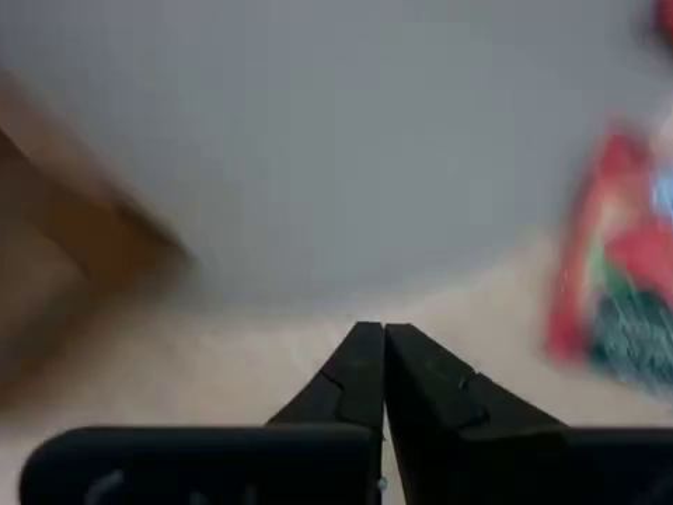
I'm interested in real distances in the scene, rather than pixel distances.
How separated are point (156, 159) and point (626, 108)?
165mm

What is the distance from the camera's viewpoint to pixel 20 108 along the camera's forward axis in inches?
6.75

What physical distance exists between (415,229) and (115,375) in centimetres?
10.6

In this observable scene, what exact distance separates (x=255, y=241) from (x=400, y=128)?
6.4 cm

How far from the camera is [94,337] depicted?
145 mm

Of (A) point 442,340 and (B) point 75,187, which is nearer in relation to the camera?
(A) point 442,340

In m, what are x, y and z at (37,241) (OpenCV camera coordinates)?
(-0.103, -0.004, 0.154)

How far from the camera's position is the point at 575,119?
15.5 cm

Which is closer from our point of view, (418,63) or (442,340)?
(442,340)

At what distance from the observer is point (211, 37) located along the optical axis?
0.175m

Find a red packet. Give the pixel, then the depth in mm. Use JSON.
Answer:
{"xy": [655, 274], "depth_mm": 134}

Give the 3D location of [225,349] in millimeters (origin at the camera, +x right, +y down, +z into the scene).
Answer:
(-35, 31, 142)

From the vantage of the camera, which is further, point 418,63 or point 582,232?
point 418,63

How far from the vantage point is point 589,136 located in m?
0.153

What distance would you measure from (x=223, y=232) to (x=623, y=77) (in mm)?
150

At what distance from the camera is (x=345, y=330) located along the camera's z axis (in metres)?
0.141

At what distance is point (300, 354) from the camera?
0.140 metres

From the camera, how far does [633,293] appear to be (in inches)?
5.26
